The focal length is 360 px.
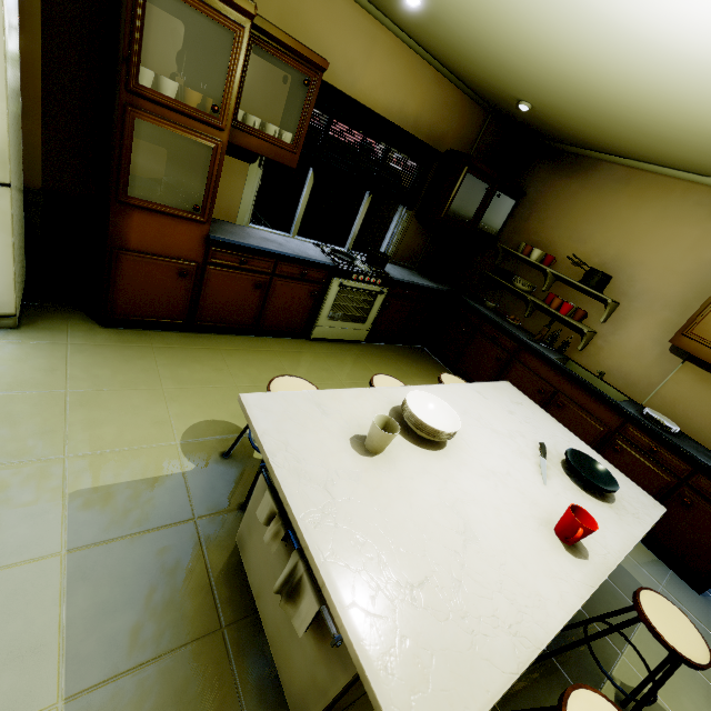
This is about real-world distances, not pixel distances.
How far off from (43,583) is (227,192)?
294cm

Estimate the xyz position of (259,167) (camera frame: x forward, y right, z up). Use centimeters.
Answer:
(318, -86, 168)

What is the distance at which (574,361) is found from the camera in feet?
12.8

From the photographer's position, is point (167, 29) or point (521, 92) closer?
point (167, 29)

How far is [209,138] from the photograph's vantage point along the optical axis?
90.3 inches

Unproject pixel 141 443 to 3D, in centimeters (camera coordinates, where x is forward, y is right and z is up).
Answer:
(197, -118, -49)

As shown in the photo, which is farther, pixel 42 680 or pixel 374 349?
pixel 374 349

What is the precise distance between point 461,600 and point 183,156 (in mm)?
3227

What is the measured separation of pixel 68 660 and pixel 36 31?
3238 millimetres

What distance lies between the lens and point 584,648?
198 centimetres

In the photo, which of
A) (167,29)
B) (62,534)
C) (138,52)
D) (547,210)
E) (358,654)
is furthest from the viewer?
(547,210)

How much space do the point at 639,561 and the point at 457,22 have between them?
4.31 m

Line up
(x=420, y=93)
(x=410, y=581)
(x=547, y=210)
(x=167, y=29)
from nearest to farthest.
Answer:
1. (x=410, y=581)
2. (x=167, y=29)
3. (x=420, y=93)
4. (x=547, y=210)

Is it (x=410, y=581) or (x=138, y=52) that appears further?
(x=138, y=52)

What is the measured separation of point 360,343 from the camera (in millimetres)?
4207

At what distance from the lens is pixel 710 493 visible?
271cm

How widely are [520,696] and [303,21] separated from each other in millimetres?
4439

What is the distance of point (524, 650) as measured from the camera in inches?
38.4

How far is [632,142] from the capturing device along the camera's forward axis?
319 cm

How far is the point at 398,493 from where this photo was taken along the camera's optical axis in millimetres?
1283

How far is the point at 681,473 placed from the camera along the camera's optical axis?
284 centimetres

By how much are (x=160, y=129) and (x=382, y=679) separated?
129 inches

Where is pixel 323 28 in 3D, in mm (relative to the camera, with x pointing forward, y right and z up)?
(2824, -252, 2599)
